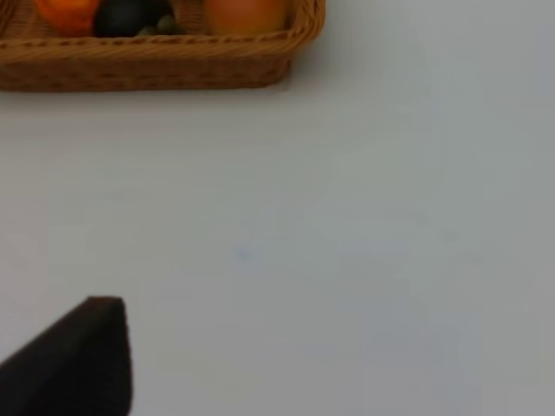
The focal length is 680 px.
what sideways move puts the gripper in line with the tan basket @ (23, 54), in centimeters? Best guess: 21.6 cm left.
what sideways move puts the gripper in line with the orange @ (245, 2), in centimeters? Best guess: 7.1 cm left.
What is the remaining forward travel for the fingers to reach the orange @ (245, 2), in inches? 16.5 in from the fingertips.
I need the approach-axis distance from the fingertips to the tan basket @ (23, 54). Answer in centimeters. Roughly 35.9 cm ahead of the tips.
